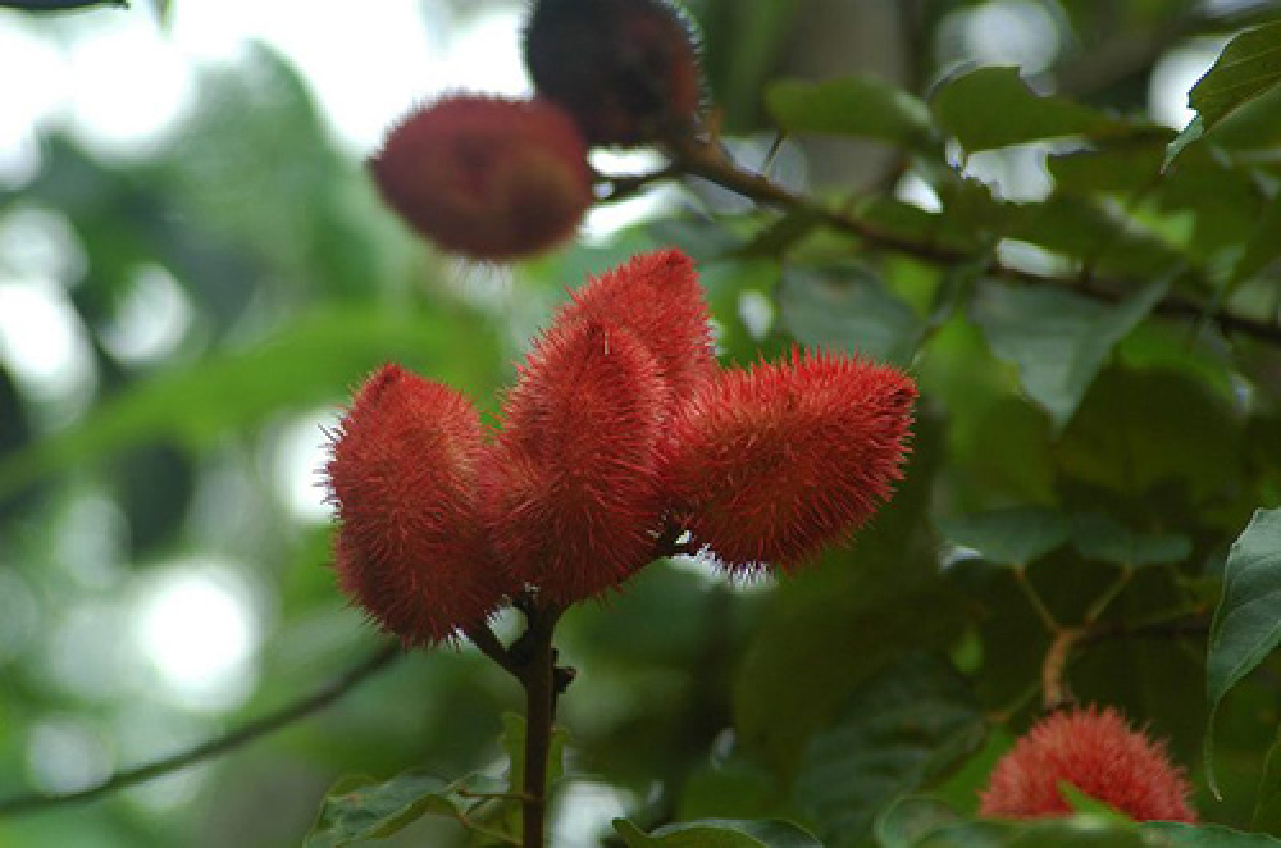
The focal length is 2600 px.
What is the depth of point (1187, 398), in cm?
56.6
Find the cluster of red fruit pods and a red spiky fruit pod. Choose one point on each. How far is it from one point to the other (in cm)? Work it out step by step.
Cluster of red fruit pods: at (605, 462), depth ≈ 39.7 cm
Red spiky fruit pod: at (411, 508), depth ≈ 40.6 cm
Difference across the image ≈ 3.1 cm
Depth difference = 40.6 - 39.7 = 0.9 cm
Total distance = sqrt(difference across the image^2 + depth difference^2) = sqrt(3.1^2 + 0.9^2) = 3.2 cm
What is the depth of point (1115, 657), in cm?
52.6
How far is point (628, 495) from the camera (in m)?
0.40
